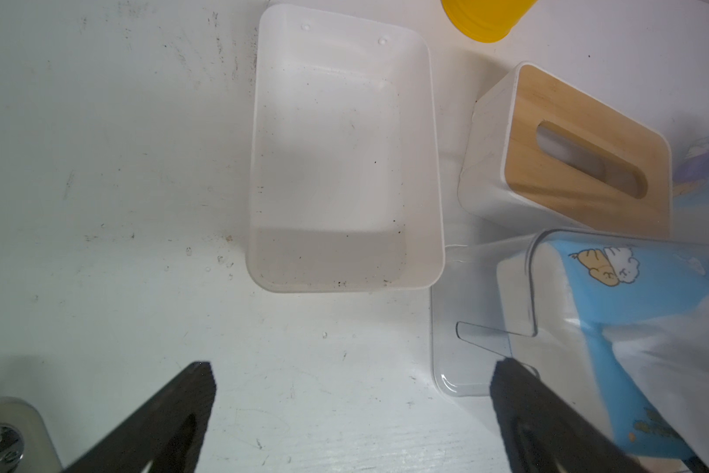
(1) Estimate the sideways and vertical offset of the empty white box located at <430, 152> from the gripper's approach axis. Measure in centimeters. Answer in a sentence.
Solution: To center the empty white box located at <430, 152> on the tool axis, the gripper moves 5.6 centimetres to the right and 2.4 centimetres up.
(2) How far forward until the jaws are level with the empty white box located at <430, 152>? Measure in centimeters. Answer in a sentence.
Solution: That'd be 14.5 centimetres.
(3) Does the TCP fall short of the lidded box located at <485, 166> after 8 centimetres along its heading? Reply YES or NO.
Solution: YES
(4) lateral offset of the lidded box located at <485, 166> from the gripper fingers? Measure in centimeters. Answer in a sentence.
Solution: That's 10.8 centimetres to the right.
